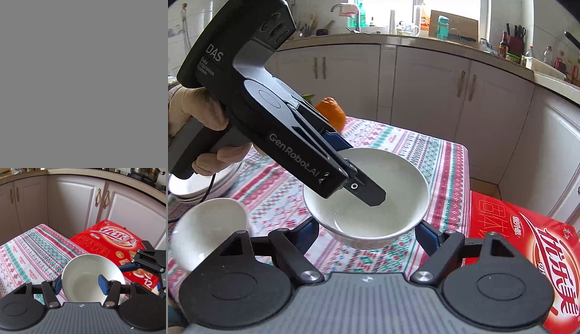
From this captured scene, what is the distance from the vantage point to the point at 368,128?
0.499 meters

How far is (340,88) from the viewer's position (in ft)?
3.485

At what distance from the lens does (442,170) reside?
1.205 feet

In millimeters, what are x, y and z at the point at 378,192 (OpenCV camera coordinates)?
(8, 11, 139)

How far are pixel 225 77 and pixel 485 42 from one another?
149.3 cm

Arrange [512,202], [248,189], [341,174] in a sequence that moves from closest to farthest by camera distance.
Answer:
[341,174]
[248,189]
[512,202]

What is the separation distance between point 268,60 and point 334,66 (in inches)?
22.55

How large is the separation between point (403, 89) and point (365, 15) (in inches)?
35.08

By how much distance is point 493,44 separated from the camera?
0.889m

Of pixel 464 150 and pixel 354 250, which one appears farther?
pixel 464 150

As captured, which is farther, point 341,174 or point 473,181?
point 473,181

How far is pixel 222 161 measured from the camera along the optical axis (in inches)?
5.07

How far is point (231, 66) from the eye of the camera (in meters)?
0.077

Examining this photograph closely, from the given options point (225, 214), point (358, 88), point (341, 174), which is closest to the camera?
point (341, 174)

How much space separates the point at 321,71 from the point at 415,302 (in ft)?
4.040

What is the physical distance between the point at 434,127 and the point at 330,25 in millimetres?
1234

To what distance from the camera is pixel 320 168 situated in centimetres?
9.7

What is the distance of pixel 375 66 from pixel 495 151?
2.712 feet

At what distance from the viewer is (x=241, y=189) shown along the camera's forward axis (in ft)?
0.979

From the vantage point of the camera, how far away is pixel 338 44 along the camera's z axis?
89.0 cm

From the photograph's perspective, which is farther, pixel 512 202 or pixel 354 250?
pixel 512 202

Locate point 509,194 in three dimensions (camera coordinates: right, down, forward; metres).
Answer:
(0.779, 0.098, 0.841)

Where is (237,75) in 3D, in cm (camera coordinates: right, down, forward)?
(-7.4, -5.7, 7.8)
